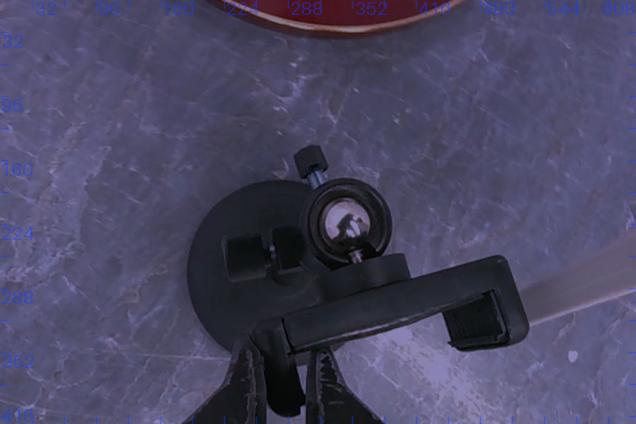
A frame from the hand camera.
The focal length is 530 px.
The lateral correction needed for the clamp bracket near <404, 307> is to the right.
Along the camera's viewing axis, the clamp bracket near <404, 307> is 13 centimeters out.
